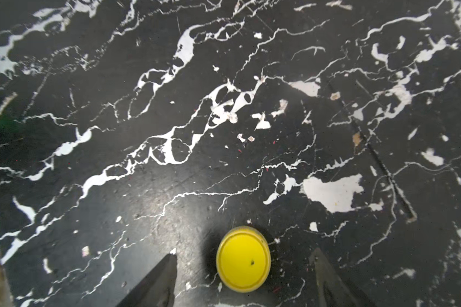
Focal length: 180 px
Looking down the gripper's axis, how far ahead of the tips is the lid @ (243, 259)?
10 mm.
